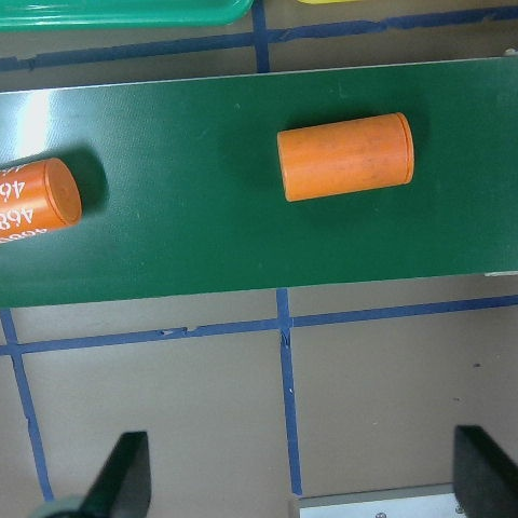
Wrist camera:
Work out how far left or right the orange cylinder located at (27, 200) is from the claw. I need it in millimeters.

left: 160 mm

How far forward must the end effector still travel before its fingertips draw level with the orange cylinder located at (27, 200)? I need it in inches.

6.5 in

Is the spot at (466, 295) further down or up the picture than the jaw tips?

up

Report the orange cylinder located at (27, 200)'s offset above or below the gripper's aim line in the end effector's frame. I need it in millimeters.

up: 77 mm

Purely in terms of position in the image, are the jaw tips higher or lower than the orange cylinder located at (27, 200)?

lower

